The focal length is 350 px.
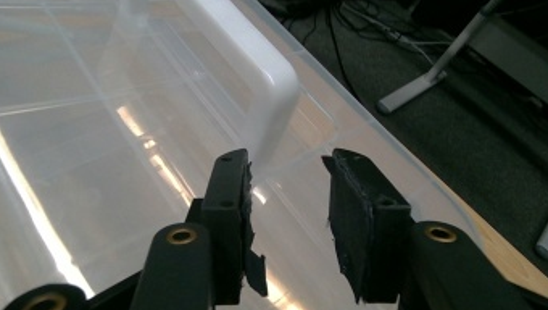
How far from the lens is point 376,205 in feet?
0.242

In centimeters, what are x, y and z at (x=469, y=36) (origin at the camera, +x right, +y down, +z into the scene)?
(77.8, -47.1, 141.1)

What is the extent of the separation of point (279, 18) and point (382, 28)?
558 mm

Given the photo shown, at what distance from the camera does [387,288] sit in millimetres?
78

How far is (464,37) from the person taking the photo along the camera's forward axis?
55.89 inches

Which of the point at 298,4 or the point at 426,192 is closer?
the point at 426,192

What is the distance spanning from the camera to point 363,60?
64.32 inches

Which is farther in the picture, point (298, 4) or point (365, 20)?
point (365, 20)

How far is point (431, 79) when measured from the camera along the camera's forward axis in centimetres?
160.8

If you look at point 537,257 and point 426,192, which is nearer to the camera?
point 426,192

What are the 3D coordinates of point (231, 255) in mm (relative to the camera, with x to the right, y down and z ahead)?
(-9, 22, 76)

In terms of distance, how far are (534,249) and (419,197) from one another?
3.936 ft

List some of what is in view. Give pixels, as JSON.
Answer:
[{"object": "handle", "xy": [244, 57]}]

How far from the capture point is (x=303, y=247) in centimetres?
34.5

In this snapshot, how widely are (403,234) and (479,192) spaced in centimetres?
151.5

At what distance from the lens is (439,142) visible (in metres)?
1.469

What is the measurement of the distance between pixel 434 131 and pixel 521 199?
0.419 meters

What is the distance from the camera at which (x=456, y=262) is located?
6.1 centimetres
